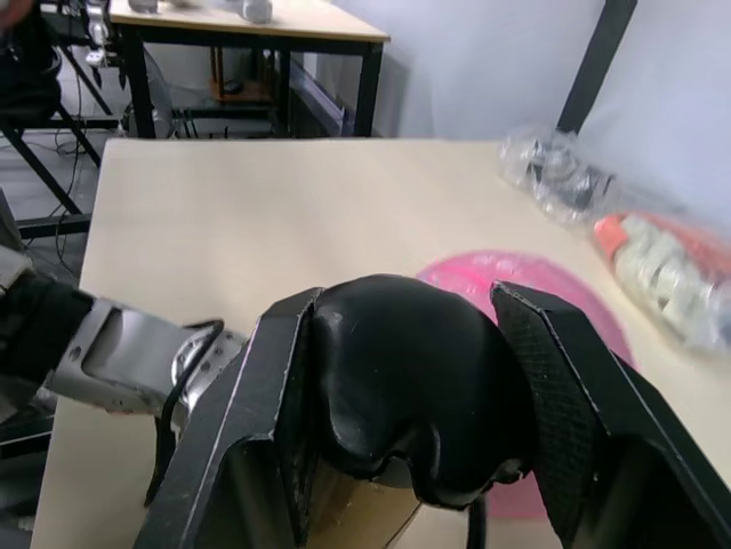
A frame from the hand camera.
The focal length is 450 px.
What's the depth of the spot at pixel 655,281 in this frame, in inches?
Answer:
Close to 20 in.
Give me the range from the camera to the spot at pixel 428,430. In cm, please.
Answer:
The depth is 7 cm.
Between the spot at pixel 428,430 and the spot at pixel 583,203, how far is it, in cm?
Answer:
Around 69 cm, point to point.
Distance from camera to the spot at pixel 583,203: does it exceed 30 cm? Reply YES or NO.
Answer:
YES
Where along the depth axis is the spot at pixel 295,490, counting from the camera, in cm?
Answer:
The camera is 6 cm from the spot at pixel 295,490.
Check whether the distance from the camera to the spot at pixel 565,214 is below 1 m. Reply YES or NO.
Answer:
YES
